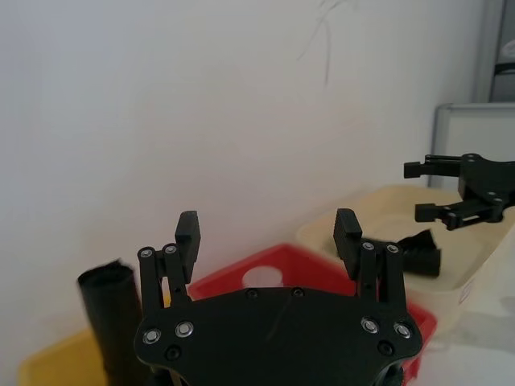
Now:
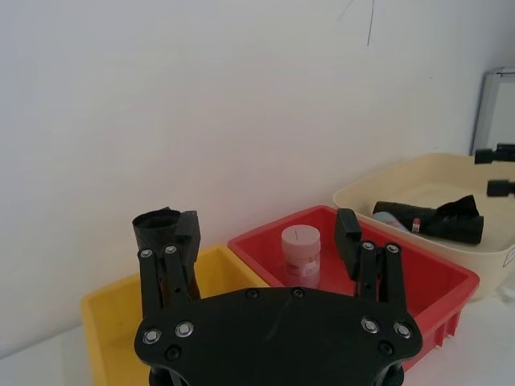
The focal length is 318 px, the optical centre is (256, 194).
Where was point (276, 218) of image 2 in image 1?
[239, 258]
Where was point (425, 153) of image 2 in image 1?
[386, 186]
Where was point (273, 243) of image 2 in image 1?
[236, 285]
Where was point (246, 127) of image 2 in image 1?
[205, 168]
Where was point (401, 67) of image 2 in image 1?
[358, 105]
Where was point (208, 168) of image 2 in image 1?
[165, 211]
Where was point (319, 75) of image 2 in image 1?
[279, 115]
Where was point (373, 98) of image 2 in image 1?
[333, 135]
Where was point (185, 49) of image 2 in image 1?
[139, 94]
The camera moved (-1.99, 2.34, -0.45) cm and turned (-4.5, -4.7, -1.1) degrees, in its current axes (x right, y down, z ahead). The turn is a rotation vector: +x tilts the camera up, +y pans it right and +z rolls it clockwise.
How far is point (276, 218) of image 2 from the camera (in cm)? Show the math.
Match in image 1: (239, 258)
Lens distortion: small
Corrected for the turn = (239, 258) rotated by (4.5, 4.7, 1.1) degrees = (264, 232)
Parallax in y = 232 - 218 = 14 px
Pixels from centre = 232 - 194 = 38 px
Depth = (focal length · move down - pixels from centre · move ahead) / parallax = (318 · 2.34 - 38 · (-0.45)) / 14 = (744.12 - (-17.1)) / 14 = 761.22 / 14 = 54.4 cm
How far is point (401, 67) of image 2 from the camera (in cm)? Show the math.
Match in image 1: (358, 105)
Lens distortion: small
Corrected for the turn = (358, 105) rotated by (4.5, 4.7, 1.1) degrees = (393, 76)
Parallax in y = 76 - 67 = 9 px, too small to triangulate
Depth ≈ 60.7 cm
